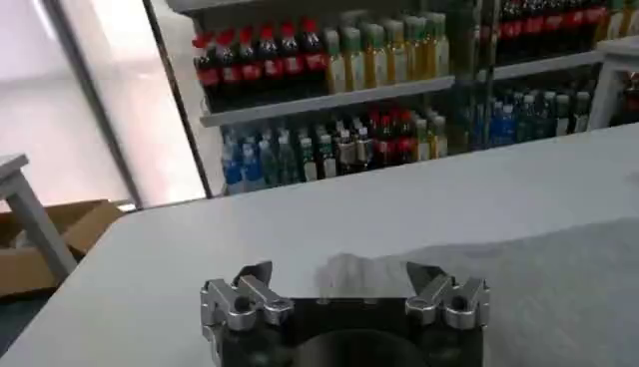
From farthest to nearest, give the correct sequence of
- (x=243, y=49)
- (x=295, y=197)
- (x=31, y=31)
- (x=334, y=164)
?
1. (x=31, y=31)
2. (x=334, y=164)
3. (x=243, y=49)
4. (x=295, y=197)

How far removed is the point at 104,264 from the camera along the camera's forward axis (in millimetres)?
326

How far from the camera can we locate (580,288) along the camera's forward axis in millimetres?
226

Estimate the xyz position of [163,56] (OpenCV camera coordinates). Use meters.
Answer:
(-0.449, -0.375, 0.935)

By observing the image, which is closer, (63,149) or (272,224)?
(272,224)

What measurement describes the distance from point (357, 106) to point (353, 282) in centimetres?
118.1

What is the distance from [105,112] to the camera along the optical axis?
5.545 feet

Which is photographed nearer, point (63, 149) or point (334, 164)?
point (334, 164)

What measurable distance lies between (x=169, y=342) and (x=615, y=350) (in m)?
0.278

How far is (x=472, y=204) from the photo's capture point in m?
0.330

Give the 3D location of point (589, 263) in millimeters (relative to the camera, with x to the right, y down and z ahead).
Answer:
(201, 57, 244)

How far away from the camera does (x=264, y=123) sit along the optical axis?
1.364 metres

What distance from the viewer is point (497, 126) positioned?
123.6 cm

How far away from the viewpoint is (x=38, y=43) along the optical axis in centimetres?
154.3

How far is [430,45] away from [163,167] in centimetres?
150.8

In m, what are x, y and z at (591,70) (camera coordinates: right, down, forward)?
(1.094, -0.474, 1.319)

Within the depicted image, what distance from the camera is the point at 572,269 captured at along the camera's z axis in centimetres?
24.1

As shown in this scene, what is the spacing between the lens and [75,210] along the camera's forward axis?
1819 millimetres

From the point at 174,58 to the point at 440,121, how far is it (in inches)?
37.98

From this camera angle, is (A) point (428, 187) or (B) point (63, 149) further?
(B) point (63, 149)

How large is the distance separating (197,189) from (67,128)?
0.724m

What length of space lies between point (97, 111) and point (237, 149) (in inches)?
36.80

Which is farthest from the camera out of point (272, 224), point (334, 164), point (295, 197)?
point (334, 164)
